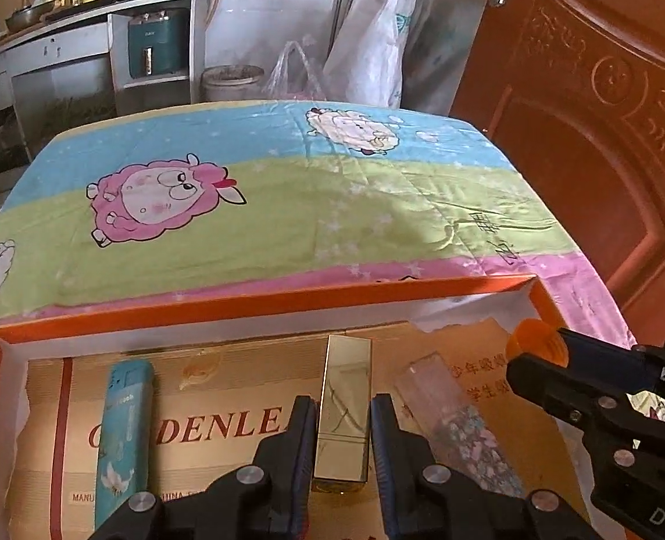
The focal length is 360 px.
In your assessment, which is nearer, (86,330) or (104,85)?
(86,330)

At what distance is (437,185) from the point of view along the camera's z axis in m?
0.297

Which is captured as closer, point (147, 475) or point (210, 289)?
point (147, 475)

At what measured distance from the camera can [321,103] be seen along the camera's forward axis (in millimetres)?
385

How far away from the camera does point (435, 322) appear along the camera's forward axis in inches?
7.36

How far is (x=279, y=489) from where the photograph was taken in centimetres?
6.8

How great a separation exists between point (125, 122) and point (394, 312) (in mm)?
354

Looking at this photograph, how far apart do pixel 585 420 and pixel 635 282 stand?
0.494m

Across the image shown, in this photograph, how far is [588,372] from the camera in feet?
0.420

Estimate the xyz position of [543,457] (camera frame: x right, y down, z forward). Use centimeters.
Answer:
(10.7, 9.2, 13.9)

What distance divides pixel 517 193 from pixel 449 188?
0.283 ft

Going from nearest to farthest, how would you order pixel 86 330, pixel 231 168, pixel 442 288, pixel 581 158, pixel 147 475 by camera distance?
pixel 147 475, pixel 86 330, pixel 442 288, pixel 231 168, pixel 581 158

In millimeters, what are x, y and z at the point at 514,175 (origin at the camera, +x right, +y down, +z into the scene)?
(198, -110, 350)

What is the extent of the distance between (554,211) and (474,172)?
363 millimetres

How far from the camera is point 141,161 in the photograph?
0.269m

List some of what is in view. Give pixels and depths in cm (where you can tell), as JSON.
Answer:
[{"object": "gold rectangular box", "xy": [346, 402], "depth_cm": 11.7}, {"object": "orange-rimmed tray", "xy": [256, 303], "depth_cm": 15.0}, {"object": "cartoon-sheep cloth", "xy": [261, 210], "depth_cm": 23.7}, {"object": "orange lid", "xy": [532, 341], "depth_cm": 13.8}, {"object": "teal tube", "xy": [125, 437], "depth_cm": 11.3}, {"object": "clear glittery bar", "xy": [456, 431]}]

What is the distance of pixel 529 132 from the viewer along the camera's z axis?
0.601 m

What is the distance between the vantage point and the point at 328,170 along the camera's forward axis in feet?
0.922
